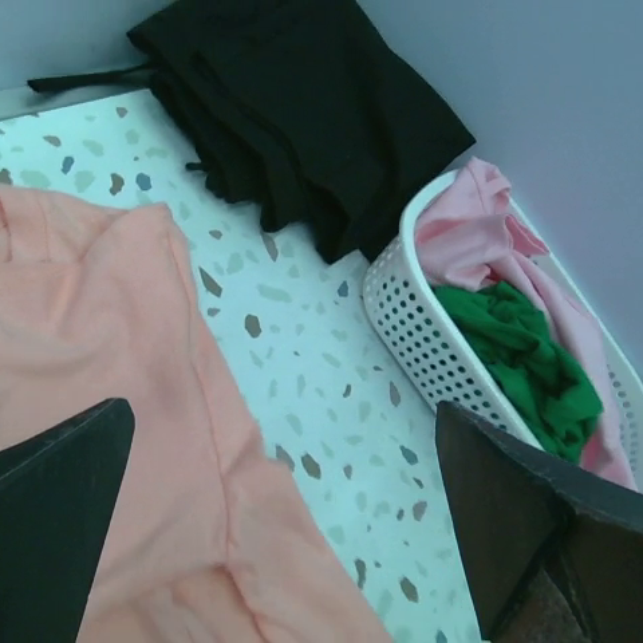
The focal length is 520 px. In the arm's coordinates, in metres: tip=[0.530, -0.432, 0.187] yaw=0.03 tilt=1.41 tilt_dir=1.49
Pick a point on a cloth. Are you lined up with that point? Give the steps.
Cloth: at (30, 307)
Spot straight below the gripper: (95, 517)
Gap right in the picture ≈ -0.062 m
Gap up in the picture ≈ 0.111 m
Picture right, in the arm's axes = (cos(yaw), sin(yaw)) = (cos(0.03), sin(0.03)) = (1.000, 0.030)
Picture up, in the arm's axes = (-sin(yaw), cos(yaw)) = (-0.030, 1.000)
Move = gap right × picture right + gap up × picture up = -0.062 × (1.000, 0.030) + 0.111 × (-0.030, 1.000) = (-0.065, 0.109) m
New position = tip + move = (0.530, -0.432) + (-0.065, 0.109) = (0.465, -0.323) m
Distance to move = √((-0.065)² + 0.109²) = 0.127 m
Lined up (within 0.02 m)? 0.127 ≥ 0.02, so no
